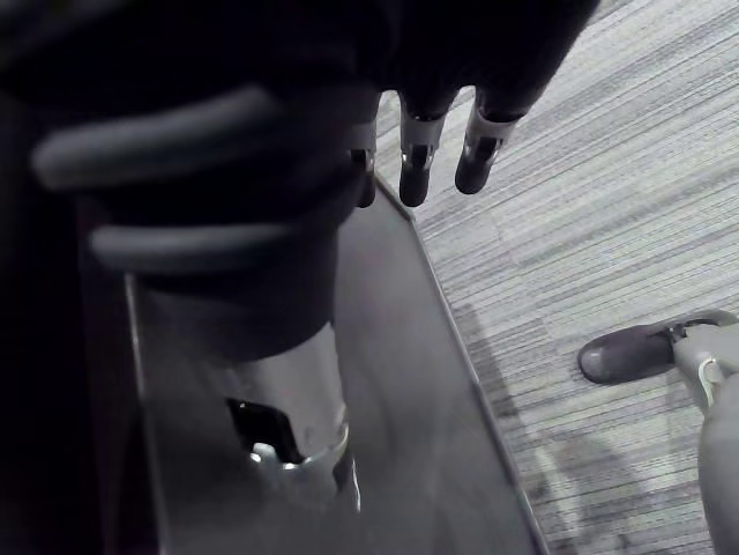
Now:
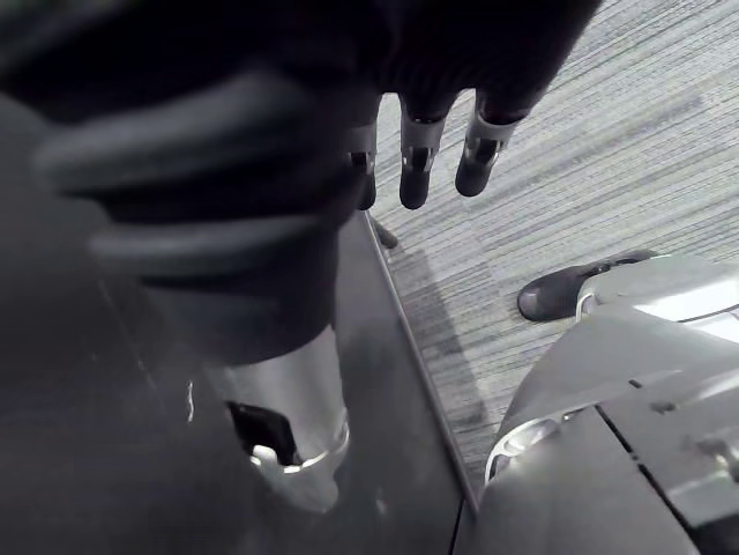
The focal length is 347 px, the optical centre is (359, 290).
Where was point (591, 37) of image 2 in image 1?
[638, 104]
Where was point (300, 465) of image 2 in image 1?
on the gripper
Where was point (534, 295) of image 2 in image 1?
[597, 355]
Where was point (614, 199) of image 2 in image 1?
[677, 257]
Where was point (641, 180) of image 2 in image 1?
[703, 239]
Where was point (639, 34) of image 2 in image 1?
[686, 101]
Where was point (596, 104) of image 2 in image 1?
[648, 165]
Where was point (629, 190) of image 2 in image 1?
[692, 248]
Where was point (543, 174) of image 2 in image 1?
[597, 231]
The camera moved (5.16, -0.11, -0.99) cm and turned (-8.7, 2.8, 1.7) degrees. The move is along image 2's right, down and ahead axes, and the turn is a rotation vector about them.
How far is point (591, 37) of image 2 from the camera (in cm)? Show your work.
In image 1: (638, 104)
Lens distortion: small
Without the rotation = (638, 104) rotated by (8.7, -2.8, -1.7) degrees = (630, 30)
Parallax in x = 630 - 591 = 39 px
Pixels from centre = 630 - 359 = 271 px
Depth = (focal length * move right - pixels from centre * move ahead) / parallax = (347 * 5.16 - 271 * (-0.99)) / 39 = (1790.52 - (-268.29)) / 39 = 2058.81 / 39 = 52.8 cm
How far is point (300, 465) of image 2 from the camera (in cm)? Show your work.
In image 1: it moves with the camera, so can't triangulate
Depth by eye ~ 7.7 cm
